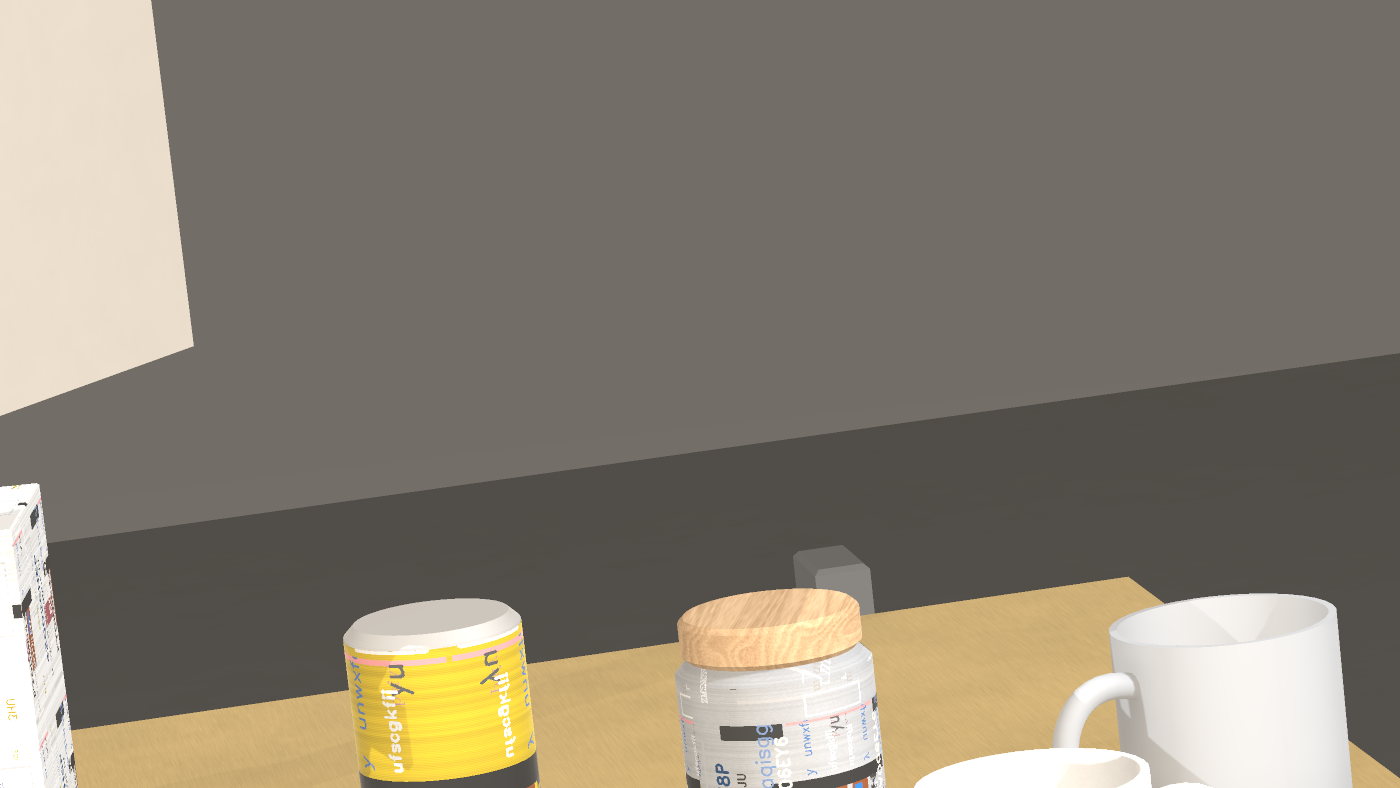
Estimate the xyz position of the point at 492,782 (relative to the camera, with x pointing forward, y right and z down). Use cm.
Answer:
(229.8, -7.6, 14.2)

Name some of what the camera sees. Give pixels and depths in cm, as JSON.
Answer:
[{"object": "jar", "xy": [778, 693], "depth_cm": 215.5}]

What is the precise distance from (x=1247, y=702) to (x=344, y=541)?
4202 millimetres

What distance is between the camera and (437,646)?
7.495 feet

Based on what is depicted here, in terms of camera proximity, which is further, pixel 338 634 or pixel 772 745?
pixel 338 634

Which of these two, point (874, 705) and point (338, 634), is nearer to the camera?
point (874, 705)

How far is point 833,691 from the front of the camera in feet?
7.092

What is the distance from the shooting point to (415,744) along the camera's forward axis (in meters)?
2.292

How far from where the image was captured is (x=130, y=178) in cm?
766.4

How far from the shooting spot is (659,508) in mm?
6452

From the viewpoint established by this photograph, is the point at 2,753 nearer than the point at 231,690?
Yes

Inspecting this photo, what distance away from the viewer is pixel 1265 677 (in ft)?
7.531

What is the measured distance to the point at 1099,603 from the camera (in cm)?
277.9

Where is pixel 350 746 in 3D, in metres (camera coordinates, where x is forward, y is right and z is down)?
(2.662, -0.148, 0.150)

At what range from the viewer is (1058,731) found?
2301 mm

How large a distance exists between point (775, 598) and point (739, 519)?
415.2cm

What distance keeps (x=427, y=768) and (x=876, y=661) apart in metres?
0.457

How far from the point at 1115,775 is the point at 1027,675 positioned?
522 mm
